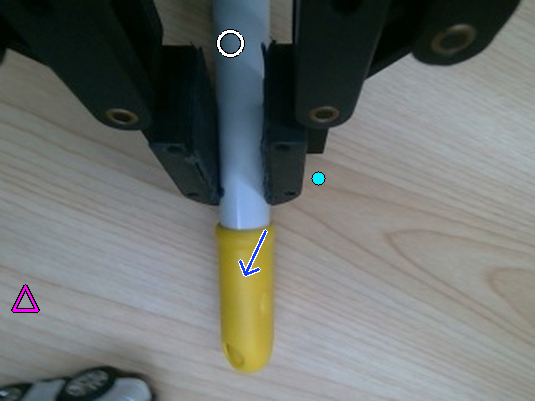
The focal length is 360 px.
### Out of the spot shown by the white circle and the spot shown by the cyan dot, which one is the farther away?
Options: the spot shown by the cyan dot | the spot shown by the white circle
the spot shown by the cyan dot

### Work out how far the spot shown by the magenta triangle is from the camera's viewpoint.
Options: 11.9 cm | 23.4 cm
11.9 cm

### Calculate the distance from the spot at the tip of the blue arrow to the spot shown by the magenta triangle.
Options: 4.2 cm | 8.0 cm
8.0 cm

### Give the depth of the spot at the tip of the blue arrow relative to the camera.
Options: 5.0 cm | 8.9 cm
8.9 cm

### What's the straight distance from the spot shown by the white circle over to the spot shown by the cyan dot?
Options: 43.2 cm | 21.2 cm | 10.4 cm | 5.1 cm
5.1 cm

